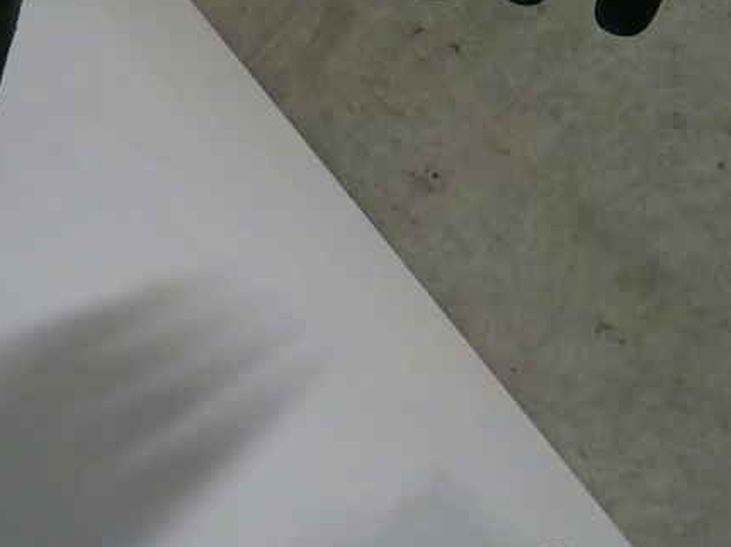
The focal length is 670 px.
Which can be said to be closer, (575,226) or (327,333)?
(327,333)

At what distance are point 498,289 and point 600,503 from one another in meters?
0.218

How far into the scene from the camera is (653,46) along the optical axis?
1.820 feet

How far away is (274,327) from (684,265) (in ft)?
1.222

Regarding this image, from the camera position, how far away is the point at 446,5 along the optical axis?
60.2 centimetres

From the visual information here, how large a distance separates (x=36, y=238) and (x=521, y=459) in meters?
0.420

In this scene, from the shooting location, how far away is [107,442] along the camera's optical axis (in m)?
0.255

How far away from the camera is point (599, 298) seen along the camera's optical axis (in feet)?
2.001

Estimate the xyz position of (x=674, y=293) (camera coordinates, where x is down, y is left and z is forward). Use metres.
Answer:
(0.016, -0.260, 0.589)

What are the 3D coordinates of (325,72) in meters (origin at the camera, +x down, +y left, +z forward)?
(-0.199, 0.039, 0.650)

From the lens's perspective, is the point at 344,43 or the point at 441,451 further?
the point at 344,43

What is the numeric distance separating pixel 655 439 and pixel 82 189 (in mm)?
526

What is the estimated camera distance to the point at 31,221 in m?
0.294

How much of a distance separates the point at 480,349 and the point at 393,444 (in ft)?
0.841

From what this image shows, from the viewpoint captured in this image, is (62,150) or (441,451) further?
(441,451)

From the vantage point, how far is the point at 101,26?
476 millimetres

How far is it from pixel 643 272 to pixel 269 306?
35.1 centimetres

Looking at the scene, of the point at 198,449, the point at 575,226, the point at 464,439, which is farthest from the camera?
the point at 575,226

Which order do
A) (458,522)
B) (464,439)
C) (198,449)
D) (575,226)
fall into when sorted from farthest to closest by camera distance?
(575,226)
(464,439)
(458,522)
(198,449)

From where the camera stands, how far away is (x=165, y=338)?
31.5 centimetres

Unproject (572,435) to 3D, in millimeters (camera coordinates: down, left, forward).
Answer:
(149, -189, 642)

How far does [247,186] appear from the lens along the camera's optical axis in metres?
0.491

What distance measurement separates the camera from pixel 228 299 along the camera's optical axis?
37.5cm
